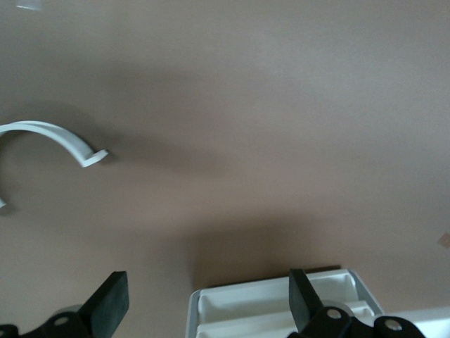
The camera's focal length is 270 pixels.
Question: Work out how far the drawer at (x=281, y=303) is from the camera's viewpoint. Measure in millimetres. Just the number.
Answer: 445

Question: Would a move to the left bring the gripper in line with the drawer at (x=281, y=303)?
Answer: no

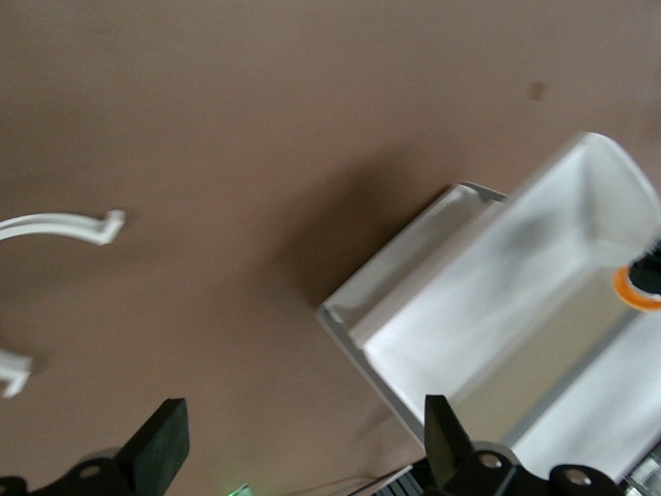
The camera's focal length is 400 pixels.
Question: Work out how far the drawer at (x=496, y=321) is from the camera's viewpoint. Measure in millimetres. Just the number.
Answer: 443

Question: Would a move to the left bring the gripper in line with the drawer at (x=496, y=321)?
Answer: no

